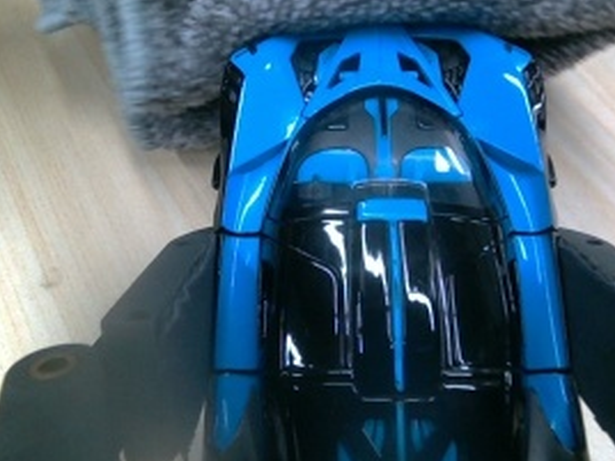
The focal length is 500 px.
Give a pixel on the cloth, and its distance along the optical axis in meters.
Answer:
[356,1], 0.093 meters

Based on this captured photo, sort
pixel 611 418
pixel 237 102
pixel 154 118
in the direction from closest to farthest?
pixel 611 418
pixel 237 102
pixel 154 118

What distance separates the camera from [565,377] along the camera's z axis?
7.4 cm

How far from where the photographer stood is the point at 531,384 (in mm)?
75

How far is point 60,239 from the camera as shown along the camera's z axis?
0.477ft

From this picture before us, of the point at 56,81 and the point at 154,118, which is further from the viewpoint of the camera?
the point at 56,81

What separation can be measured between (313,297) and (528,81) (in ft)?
0.183

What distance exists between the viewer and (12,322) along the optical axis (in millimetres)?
137

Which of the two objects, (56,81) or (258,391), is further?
(56,81)

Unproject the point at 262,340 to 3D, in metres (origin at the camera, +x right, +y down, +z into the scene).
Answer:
(-0.007, 0.017, 0.079)

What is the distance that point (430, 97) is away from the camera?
88mm

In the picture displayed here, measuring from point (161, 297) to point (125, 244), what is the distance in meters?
0.081

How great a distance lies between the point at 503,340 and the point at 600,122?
0.338ft

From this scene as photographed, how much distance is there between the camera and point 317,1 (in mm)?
93

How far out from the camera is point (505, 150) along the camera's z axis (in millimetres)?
84

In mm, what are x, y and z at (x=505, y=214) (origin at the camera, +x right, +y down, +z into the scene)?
(33, -3, 80)

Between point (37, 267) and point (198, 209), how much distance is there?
47 millimetres

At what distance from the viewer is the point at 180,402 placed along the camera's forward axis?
71 mm
